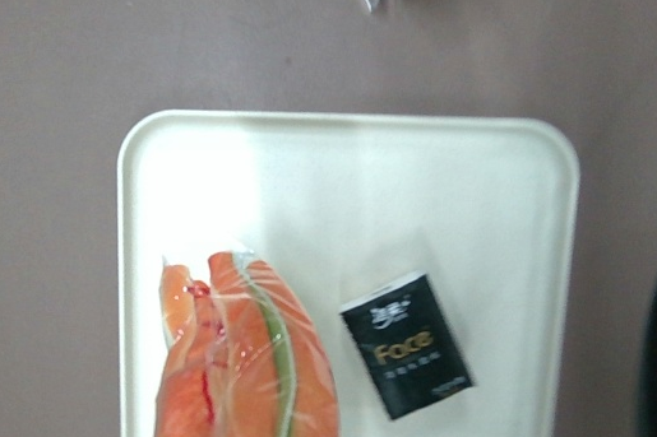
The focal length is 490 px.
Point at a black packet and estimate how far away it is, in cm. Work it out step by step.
Pixel: (398, 328)
Opposite edges: (380, 288), (433, 403)
Size in pixels = sqrt((433 - 380)**2 + (403 - 288)**2) = 127 px
True size ~ 7.4 cm
Depth = focal length * true size / size in pixels = 490 * 7.4 / 127 = 28.6 cm
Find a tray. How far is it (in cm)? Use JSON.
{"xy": [350, 203], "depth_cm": 29.4}
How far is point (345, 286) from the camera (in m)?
0.301
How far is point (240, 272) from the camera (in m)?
0.175
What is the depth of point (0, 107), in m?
0.296
